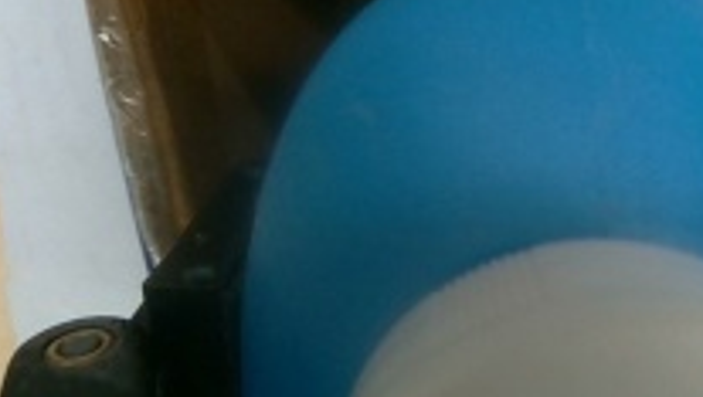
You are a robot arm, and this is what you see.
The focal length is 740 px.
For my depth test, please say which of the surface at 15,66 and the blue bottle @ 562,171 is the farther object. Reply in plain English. the surface at 15,66
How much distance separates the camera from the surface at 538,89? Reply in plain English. Looks like 0.079m.
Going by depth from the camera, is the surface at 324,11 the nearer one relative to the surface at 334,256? no
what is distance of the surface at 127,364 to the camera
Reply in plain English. The camera is 0.082m from the surface at 127,364.
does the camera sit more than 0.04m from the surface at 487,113 yes
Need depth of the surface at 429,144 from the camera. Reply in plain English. 0.080m, roughly.
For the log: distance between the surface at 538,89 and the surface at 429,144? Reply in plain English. My estimate is 0.013m.
